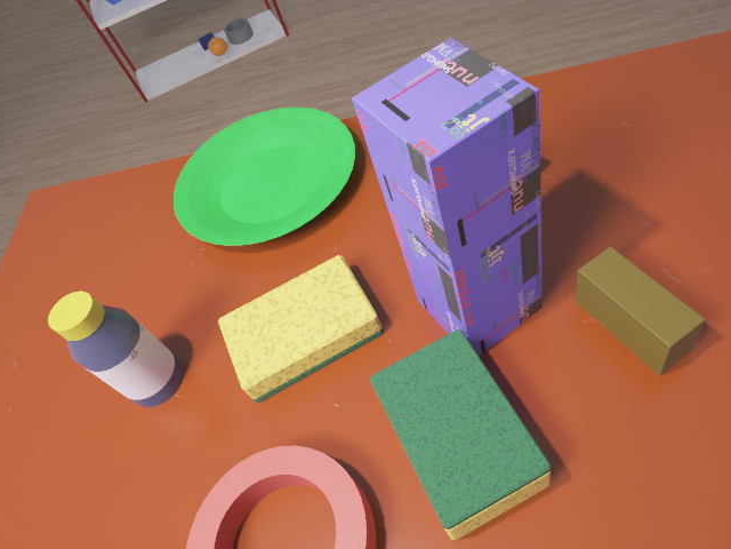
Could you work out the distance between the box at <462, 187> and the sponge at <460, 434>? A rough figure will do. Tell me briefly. Close to 151 mm.
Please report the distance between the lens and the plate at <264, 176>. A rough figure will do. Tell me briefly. Looks like 568 mm.
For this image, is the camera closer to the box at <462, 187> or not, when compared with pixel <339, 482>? Yes.
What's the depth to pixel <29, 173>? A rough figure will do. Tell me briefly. About 2097 mm from the camera.
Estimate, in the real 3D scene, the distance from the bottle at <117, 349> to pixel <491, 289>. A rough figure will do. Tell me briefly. ~251 mm
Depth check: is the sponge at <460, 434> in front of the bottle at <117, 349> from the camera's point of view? Yes.
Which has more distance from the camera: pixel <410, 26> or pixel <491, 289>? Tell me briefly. Pixel <410, 26>, I'd say.
